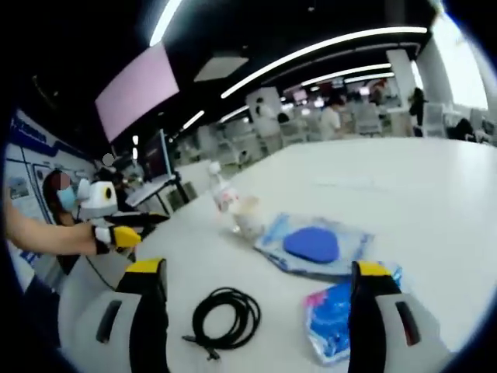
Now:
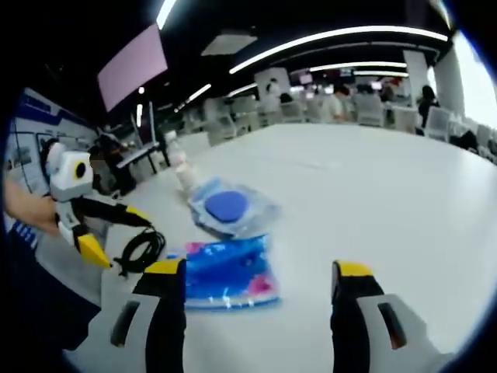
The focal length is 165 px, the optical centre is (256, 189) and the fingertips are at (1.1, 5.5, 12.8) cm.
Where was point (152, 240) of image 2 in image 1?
[234, 305]
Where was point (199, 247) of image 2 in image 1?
[322, 298]
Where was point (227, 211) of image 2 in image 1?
[321, 250]
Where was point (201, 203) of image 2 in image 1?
[278, 246]
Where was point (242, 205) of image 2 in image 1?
[334, 241]
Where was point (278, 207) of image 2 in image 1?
[373, 236]
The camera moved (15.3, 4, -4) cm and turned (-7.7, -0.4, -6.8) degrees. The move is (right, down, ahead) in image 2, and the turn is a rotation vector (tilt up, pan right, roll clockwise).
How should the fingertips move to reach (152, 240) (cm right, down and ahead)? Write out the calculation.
Match in image 1: (234, 305)
Lens distortion: too large to triangulate
Depth: about 26.7 cm
Right of the camera: about -20.5 cm
Down from the camera: about 10.1 cm
From the fingertips = (right, down, depth) - fingertips = (-20.5, 10.1, 26.7) - (1.1, 5.5, 12.8) = (-21.6, 4.6, 13.9) cm
Between the fingers? no
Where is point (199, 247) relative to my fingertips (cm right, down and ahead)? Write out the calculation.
Match in image 1: (322, 298)
Lens distortion: too large to triangulate
Depth: about 22.3 cm
Right of the camera: about -8.4 cm
Down from the camera: about 8.6 cm
From the fingertips = (right, down, depth) - fingertips = (-8.4, 8.6, 22.3) - (1.1, 5.5, 12.8) = (-9.5, 3.1, 9.5) cm
Between the fingers? no
